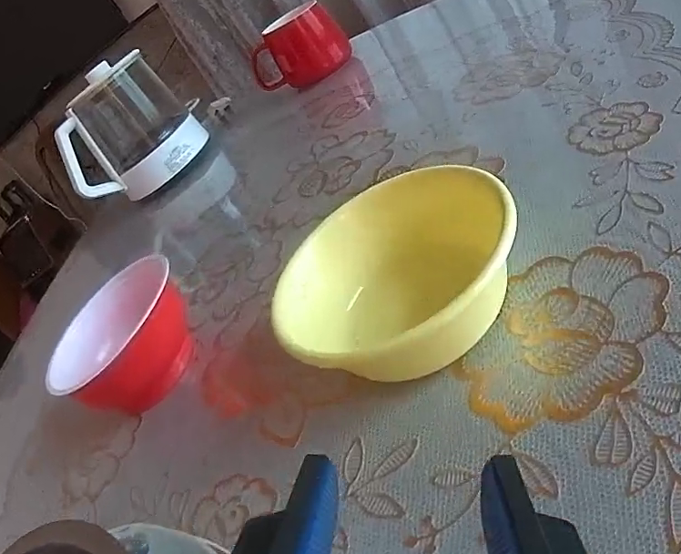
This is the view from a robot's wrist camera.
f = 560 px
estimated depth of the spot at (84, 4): 1795 mm
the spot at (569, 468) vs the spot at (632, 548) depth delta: 32 mm
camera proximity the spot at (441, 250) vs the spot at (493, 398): the spot at (493, 398)
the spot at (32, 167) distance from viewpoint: 2325 mm
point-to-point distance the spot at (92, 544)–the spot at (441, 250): 200 mm
